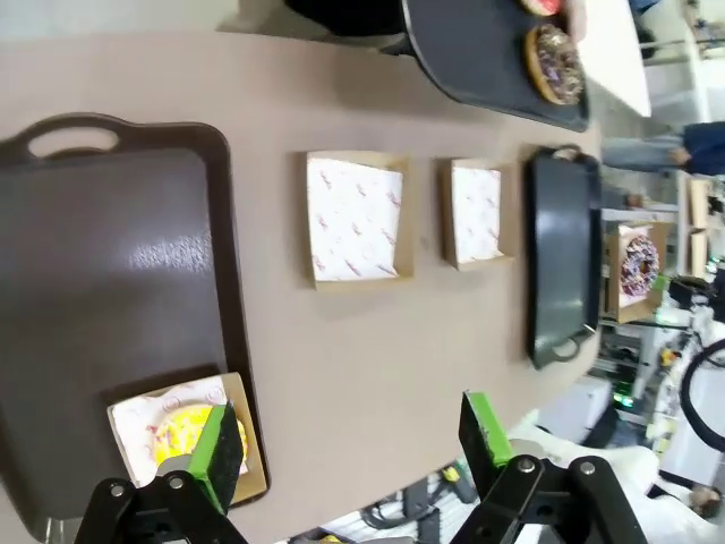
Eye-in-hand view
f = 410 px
Question: How far from the camera would you say pixel (69, 223) is? Reply in plain English.
Answer: Relative to the camera, pixel (69, 223) sits at a depth of 28.9 cm.

Question: What's the z-distance of the yellow donut located at (181, 436) from the camera? Reply in plain English.
Answer: The yellow donut located at (181, 436) appears at a camera distance of 33.4 cm.

Question: Pick the nearer of pixel (158, 133) and pixel (623, 337). Reply in plain English.
Answer: Of the two, pixel (158, 133) and pixel (623, 337), the one nearest the camera is pixel (158, 133).

Question: How far does pixel (554, 161) lie from the point of view of this shot? Reply in plain English.
Answer: The camera sees pixel (554, 161) at a depth of 67.5 cm.

Question: Tell me the distance from the camera to pixel (131, 64). Reply in plain English.
Answer: Relative to the camera, pixel (131, 64) sits at a depth of 29.9 cm.

Question: So how far away from us is pixel (596, 400) in this picture? Reply in plain English.
Answer: The distance from the camera to pixel (596, 400) is 197.6 cm.

Question: Camera-to-pixel (297, 213) range? Reply in plain English.
Answer: The camera's distance to pixel (297, 213) comes out to 41.6 cm.

